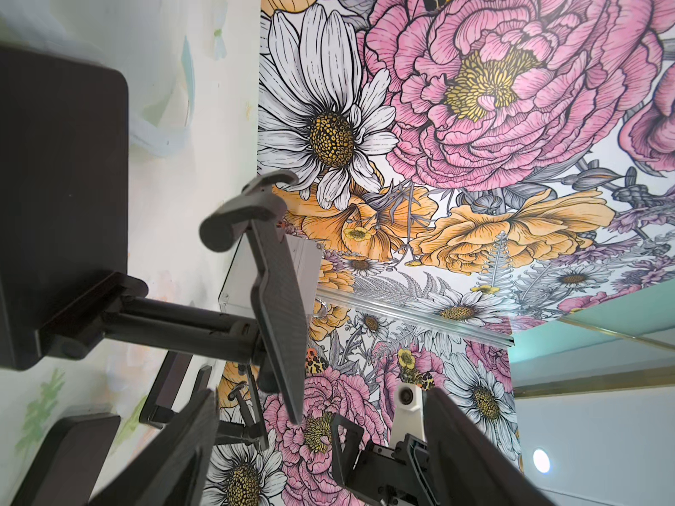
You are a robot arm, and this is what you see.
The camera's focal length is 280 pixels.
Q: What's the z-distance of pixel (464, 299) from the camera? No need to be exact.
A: Looks like 90 cm.
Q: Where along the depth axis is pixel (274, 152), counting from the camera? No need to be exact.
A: It's roughly 51 cm from the lens.
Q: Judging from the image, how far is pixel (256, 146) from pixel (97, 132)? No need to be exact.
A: Best guess: 38 cm.
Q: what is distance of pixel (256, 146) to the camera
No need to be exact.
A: 48 cm from the camera.
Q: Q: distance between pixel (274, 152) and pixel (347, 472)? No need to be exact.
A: Estimated: 47 cm.
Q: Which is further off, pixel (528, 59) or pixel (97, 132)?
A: Pixel (528, 59) is the farther one.
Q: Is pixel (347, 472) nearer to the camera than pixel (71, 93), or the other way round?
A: Pixel (71, 93), it seems.
